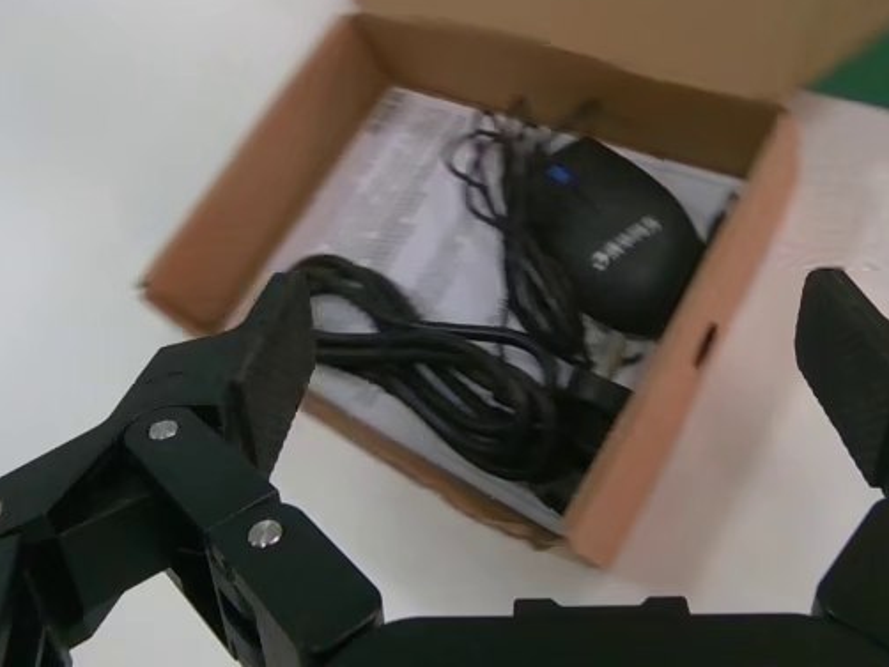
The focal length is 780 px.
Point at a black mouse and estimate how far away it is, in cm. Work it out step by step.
Position in the image: (615, 229)
Edges: (574, 289), (650, 175)
Size in pixels = sqrt((650 - 574)^2 + (289 - 175)^2) = 137 px
Real size ≈ 5.6 cm
Depth = focal length * real size / size in pixels = 780 * 5.6 / 137 = 31.9 cm
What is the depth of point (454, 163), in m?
0.38
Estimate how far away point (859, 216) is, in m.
0.30
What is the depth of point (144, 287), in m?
0.34
